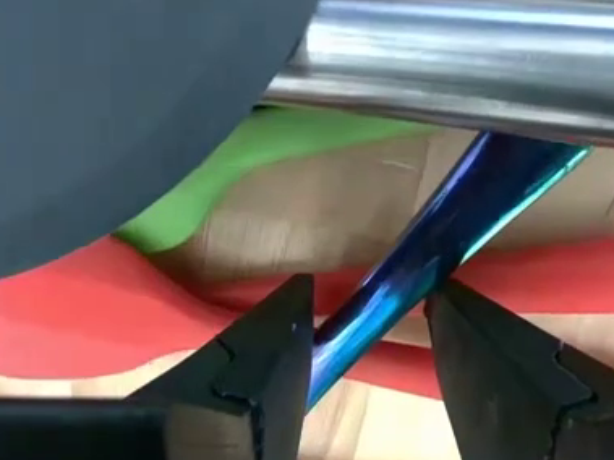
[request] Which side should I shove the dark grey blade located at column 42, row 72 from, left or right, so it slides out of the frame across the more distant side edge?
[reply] Left
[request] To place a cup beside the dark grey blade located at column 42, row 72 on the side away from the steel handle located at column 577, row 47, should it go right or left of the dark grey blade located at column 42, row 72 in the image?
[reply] Left
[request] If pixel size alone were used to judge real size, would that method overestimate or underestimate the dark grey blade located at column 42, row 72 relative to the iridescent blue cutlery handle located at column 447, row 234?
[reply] Overestimate
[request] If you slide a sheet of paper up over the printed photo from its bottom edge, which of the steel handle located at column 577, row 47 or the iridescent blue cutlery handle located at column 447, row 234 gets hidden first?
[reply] The iridescent blue cutlery handle
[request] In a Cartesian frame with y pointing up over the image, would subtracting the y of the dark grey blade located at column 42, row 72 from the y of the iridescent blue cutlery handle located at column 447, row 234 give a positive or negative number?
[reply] Negative
